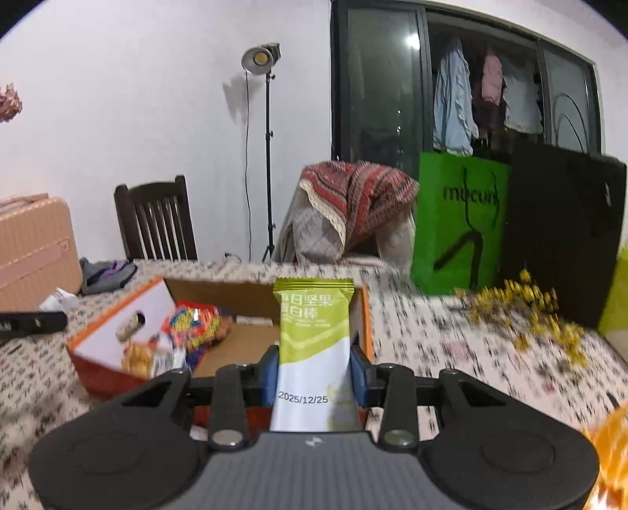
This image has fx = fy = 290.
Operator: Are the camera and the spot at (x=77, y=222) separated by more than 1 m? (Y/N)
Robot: N
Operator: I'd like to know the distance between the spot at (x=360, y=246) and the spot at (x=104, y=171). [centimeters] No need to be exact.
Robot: Roughly 103 cm
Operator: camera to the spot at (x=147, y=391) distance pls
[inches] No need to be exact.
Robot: Roughly 3 in
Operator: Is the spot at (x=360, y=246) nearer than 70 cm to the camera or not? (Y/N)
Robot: N
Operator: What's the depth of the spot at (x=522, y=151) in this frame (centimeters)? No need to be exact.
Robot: Roughly 41 cm
